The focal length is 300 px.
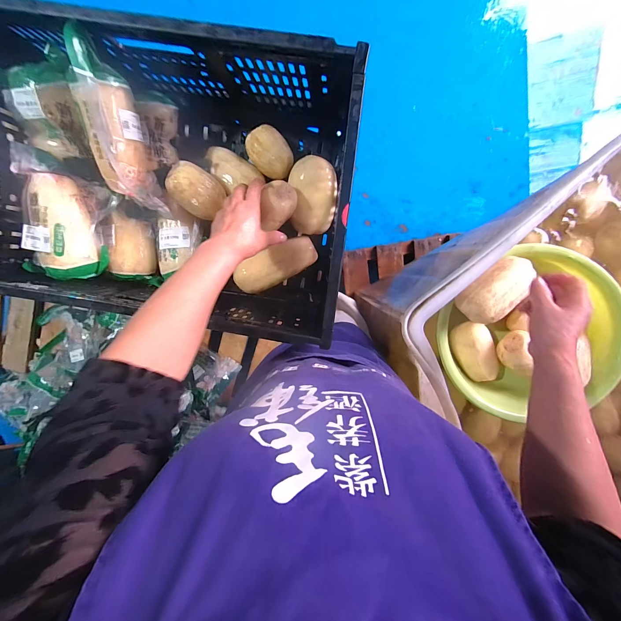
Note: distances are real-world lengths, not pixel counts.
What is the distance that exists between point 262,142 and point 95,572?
1.928 feet

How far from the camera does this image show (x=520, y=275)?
550 millimetres

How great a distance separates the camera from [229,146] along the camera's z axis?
24.29 inches

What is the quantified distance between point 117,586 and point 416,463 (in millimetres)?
186

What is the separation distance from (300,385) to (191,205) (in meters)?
0.406

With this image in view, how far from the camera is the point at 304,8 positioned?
44.90 inches

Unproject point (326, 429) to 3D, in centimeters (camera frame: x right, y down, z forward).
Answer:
(1.3, 9.3, 23.1)

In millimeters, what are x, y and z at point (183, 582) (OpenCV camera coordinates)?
(-63, 135, 146)

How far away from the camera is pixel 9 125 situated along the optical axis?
1.639ft

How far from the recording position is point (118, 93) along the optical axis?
0.467 metres

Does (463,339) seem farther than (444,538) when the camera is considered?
Yes

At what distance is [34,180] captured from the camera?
19.37 inches

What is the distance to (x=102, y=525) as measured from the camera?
0.180 meters

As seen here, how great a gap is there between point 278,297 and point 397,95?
1.035 metres

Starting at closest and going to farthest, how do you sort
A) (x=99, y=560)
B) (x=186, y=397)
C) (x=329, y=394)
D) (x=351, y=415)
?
(x=99, y=560), (x=351, y=415), (x=329, y=394), (x=186, y=397)

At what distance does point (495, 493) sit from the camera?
0.659 feet

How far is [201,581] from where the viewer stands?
0.473ft

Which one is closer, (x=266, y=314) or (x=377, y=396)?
(x=377, y=396)

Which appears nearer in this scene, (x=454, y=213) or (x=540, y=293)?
(x=540, y=293)

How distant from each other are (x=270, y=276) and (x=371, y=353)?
0.247m

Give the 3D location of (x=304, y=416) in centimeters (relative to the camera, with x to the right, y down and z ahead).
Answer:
(-0.4, 8.7, 24.1)

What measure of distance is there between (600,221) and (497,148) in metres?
0.772

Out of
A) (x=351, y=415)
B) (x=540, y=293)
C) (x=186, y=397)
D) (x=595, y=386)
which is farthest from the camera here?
(x=186, y=397)
